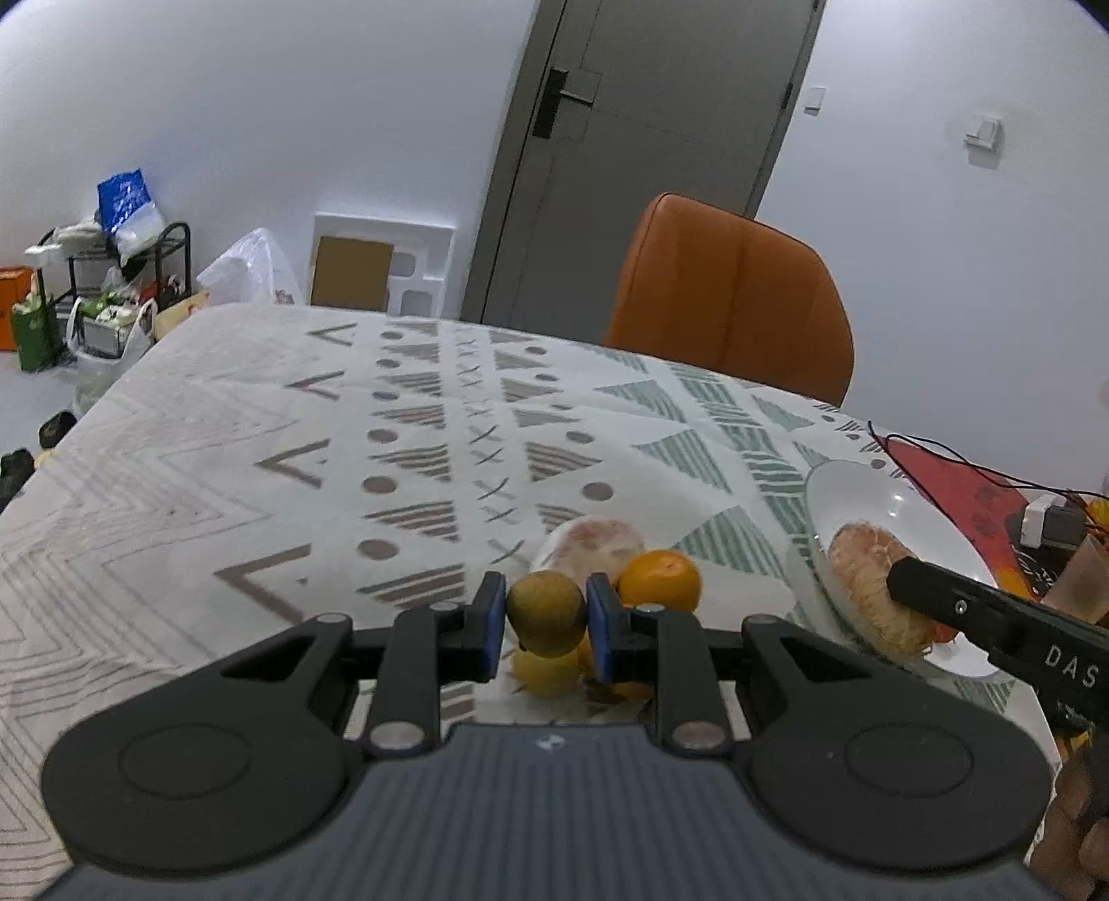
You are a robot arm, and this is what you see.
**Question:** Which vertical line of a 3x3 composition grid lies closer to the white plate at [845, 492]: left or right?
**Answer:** Right

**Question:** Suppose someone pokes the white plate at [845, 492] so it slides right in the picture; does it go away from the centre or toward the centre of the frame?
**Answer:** Away from the centre

